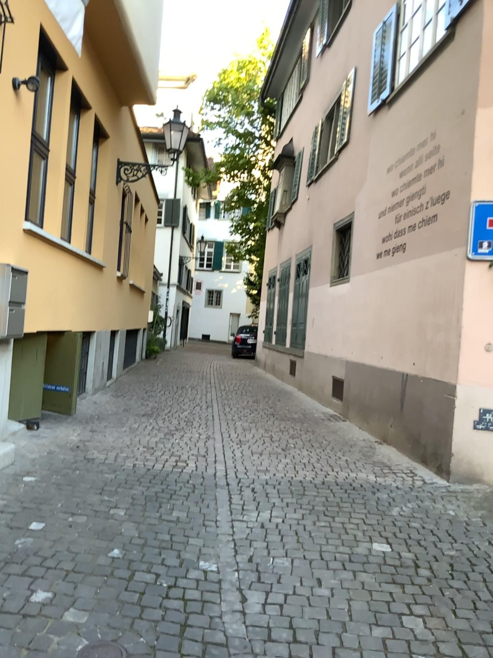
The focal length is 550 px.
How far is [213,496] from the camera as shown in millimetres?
4203

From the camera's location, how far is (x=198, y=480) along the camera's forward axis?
4.52 metres

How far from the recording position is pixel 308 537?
358cm

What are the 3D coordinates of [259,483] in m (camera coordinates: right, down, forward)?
(0.12, 1.36, 4.59)

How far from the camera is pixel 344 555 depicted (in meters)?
3.32

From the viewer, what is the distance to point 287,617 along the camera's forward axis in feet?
8.62

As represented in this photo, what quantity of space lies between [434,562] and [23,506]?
262 cm

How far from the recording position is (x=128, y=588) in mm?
2701

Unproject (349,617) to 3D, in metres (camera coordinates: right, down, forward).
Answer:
(0.51, 1.44, 2.66)

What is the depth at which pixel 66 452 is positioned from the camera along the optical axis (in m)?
4.97

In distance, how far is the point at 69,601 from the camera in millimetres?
2490

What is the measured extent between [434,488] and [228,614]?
2.80 meters

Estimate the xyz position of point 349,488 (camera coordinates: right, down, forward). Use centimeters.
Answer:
(88, 141, 462)

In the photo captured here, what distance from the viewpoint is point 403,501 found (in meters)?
4.42
